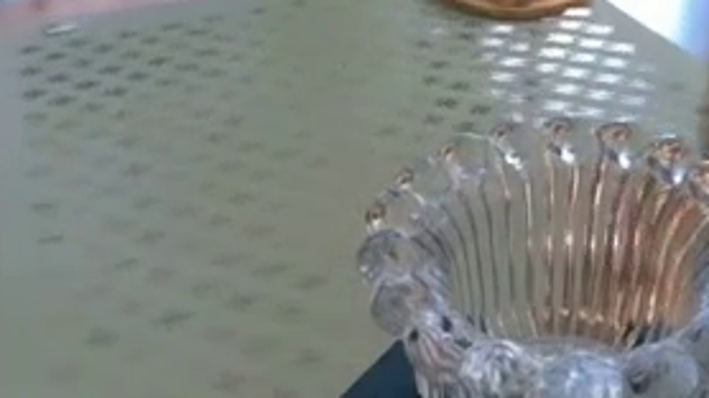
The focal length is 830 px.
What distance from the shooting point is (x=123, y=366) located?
0.187 meters

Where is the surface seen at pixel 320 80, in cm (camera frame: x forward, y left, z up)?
(28.2, 1.0, 3.9)

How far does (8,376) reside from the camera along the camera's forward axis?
0.187 m

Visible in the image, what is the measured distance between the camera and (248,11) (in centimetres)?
32.8

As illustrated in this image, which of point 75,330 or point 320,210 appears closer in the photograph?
point 75,330

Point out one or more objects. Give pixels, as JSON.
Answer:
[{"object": "ribbed clear glass holder", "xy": [567, 327]}]

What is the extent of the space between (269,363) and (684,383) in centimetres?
12.2

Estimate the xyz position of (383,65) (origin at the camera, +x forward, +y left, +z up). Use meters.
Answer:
(0.288, -0.011, 0.046)

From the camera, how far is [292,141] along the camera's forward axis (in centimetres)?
25.4

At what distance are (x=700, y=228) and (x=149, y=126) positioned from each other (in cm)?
20.7

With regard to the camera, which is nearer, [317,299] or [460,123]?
[317,299]

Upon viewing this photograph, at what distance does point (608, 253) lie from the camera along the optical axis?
0.317 ft

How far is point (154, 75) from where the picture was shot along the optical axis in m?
0.292

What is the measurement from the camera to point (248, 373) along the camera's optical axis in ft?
0.595

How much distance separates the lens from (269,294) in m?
0.201

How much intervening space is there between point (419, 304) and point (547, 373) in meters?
0.014

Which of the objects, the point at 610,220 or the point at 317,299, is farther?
the point at 317,299
